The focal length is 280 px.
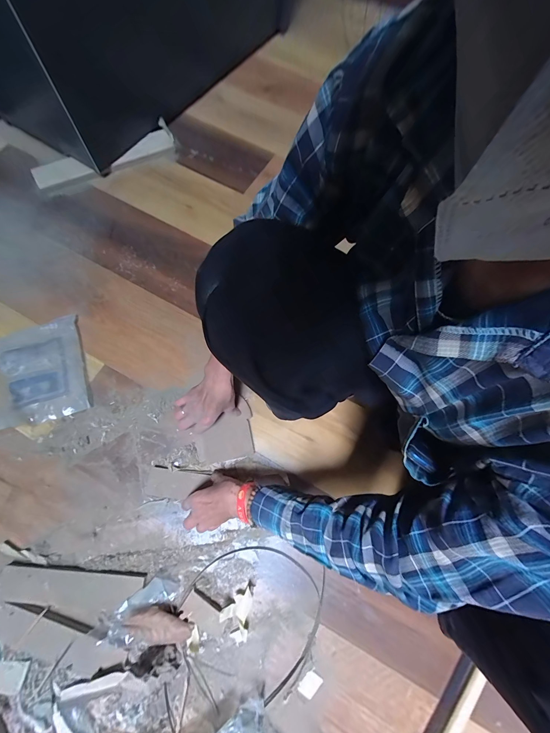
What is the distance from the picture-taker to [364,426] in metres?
0.62

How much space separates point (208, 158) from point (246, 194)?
0.19 meters

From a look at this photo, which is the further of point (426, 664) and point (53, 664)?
point (426, 664)

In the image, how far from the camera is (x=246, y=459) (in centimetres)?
57.4

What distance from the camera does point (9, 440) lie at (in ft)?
1.84

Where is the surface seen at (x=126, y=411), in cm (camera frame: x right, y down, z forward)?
(-31.9, 9.8, 59.0)

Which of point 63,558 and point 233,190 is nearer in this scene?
point 63,558

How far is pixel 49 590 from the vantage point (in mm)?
471

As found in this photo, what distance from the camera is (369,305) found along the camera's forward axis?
0.790ft

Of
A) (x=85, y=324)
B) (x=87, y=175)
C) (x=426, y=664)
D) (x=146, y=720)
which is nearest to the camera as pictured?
(x=146, y=720)

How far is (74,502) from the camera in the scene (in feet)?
1.73

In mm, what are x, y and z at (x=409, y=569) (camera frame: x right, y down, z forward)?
(132, 200, 275)

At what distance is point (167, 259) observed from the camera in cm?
71.4

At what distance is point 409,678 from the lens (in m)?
0.48

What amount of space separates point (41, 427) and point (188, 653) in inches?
19.91

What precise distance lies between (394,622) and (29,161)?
5.030ft

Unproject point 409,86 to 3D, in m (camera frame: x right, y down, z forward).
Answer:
(0.076, -0.159, 0.163)

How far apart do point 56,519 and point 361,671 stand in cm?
61.4

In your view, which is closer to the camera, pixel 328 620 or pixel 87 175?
pixel 328 620

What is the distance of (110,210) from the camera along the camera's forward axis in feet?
2.47

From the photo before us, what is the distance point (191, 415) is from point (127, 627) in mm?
356

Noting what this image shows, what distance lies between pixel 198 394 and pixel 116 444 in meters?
0.23

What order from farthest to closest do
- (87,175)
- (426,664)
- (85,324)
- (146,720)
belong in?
(87,175), (85,324), (426,664), (146,720)
